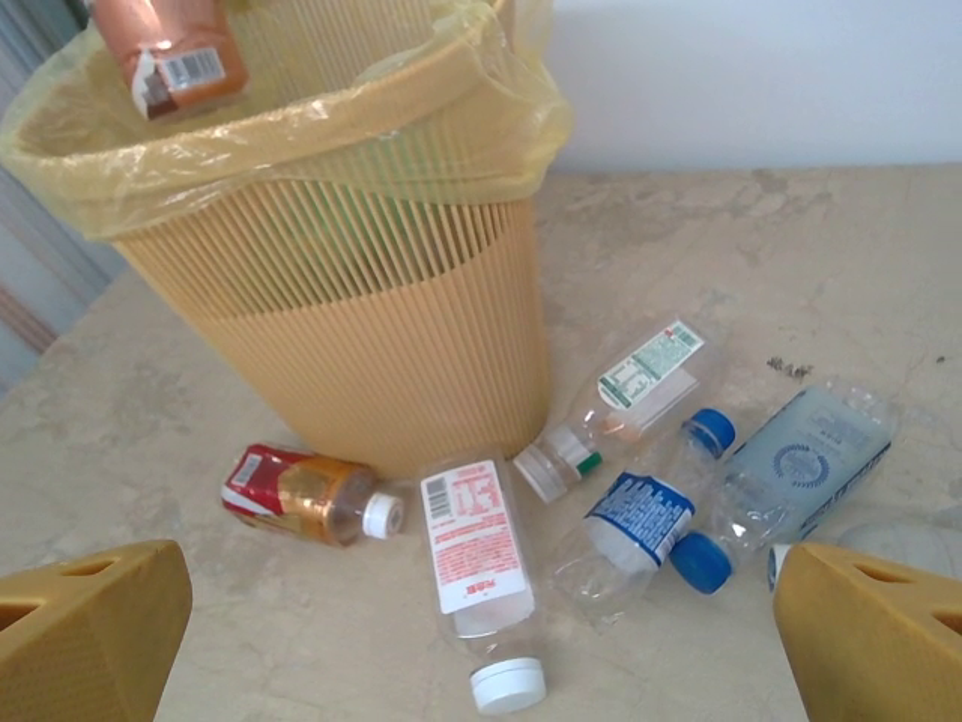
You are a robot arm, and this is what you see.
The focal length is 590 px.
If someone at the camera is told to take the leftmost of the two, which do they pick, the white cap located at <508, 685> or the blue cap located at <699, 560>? the white cap
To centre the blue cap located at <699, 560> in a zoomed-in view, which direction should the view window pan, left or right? right
